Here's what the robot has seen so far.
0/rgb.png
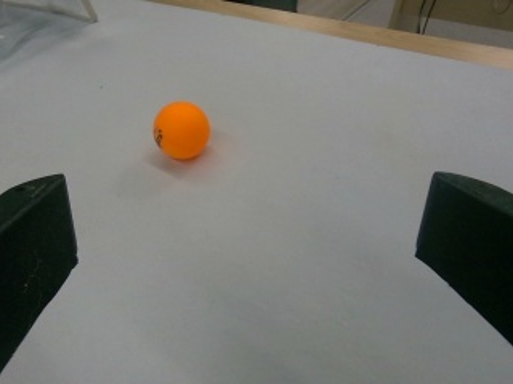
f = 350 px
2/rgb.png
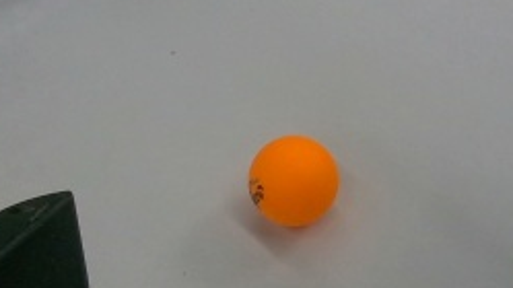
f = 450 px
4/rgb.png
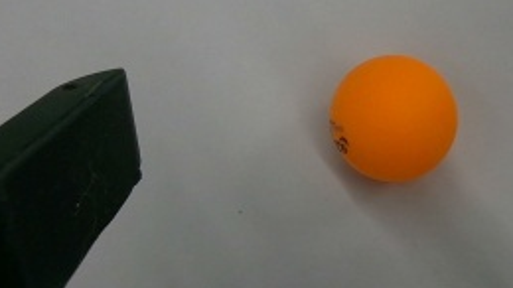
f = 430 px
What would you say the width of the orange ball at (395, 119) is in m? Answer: To fit around the orange ball at (395, 119), the fingers should spread 0.038 m.
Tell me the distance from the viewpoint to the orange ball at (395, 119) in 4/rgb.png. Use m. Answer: By my estimate, the orange ball at (395, 119) in 4/rgb.png is 0.123 m from the camera.
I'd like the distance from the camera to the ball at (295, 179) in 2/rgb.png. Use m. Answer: The depth of the ball at (295, 179) in 2/rgb.png is 0.187 m.
